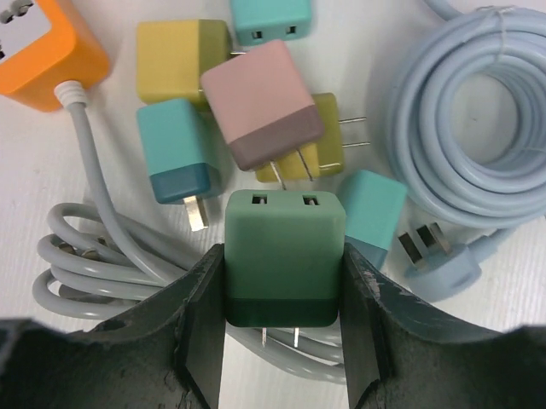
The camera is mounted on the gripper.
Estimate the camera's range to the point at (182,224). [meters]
0.208 meters.
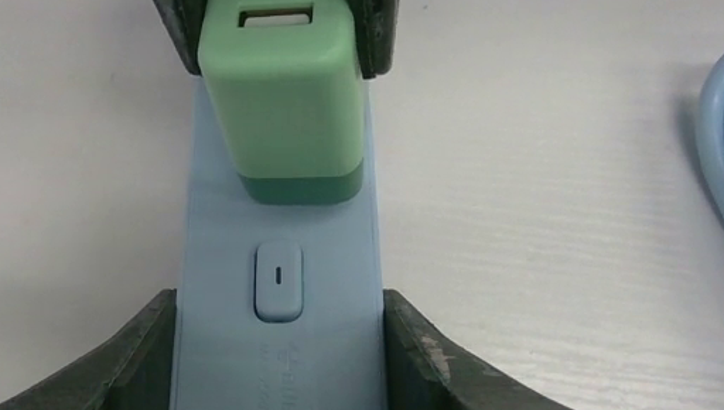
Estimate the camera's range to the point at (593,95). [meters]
0.207 meters.
